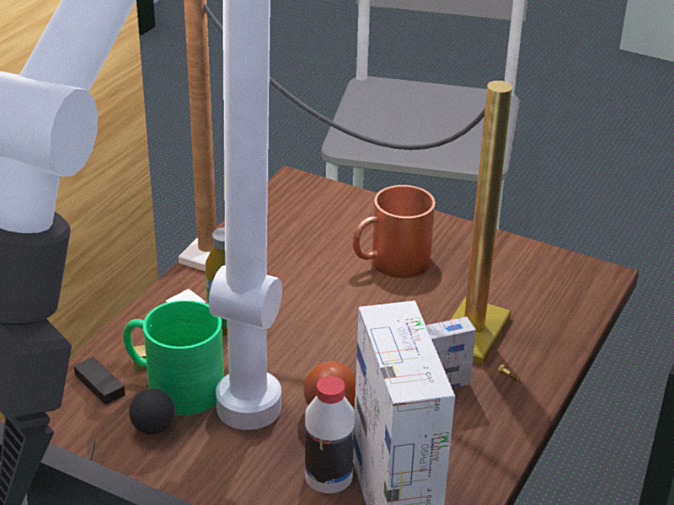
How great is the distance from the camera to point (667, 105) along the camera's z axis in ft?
13.349

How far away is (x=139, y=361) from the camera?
150.6cm

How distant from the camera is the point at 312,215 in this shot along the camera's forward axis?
1.828m

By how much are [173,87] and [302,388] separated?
2.738m

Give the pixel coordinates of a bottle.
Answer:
[329,438]

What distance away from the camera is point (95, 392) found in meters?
1.493

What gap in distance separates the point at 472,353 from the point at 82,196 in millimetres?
762

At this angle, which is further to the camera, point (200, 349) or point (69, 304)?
point (69, 304)

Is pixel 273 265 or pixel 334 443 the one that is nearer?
pixel 334 443

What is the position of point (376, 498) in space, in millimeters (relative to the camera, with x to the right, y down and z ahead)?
(41, 260, 1297)

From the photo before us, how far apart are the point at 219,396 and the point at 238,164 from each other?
319 mm

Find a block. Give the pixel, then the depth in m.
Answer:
(99, 380), 1.496 m

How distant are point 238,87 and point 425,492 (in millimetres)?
449

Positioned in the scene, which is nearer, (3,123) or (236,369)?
(3,123)

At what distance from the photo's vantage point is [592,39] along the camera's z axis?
4468mm

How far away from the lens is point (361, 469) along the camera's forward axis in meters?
1.368

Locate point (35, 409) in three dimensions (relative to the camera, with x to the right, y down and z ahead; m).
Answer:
(-0.207, 0.108, 0.847)

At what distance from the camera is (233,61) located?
1210 mm

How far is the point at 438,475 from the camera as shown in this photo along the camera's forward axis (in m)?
1.234
